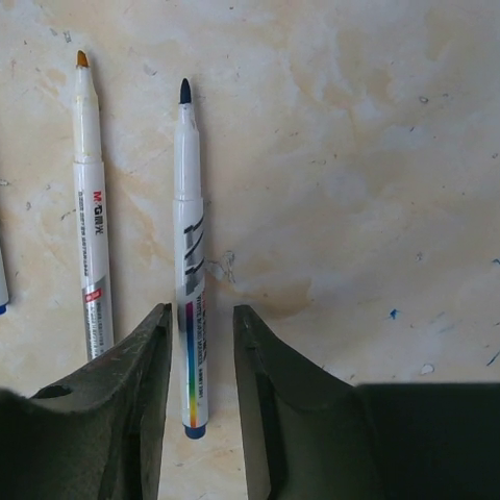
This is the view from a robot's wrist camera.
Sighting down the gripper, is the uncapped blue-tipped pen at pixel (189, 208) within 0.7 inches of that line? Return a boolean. false
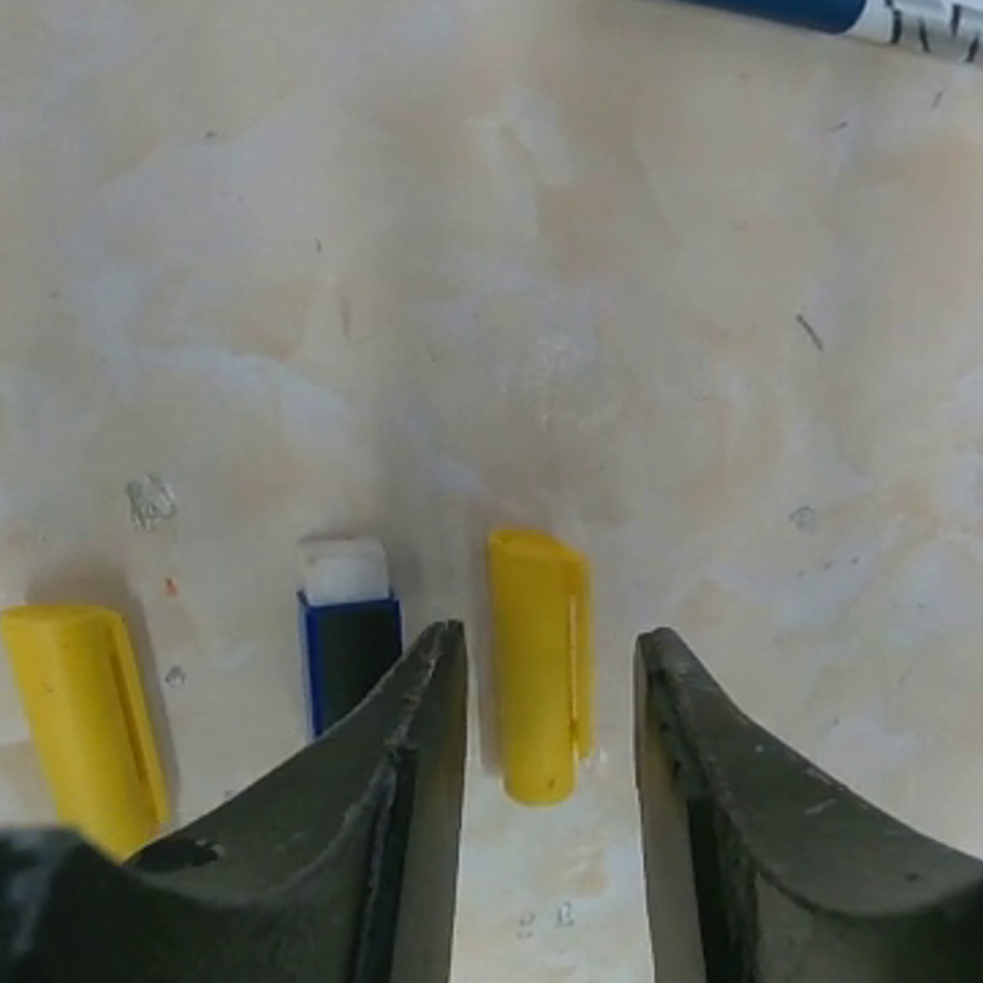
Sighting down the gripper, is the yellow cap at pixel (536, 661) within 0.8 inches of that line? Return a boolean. true
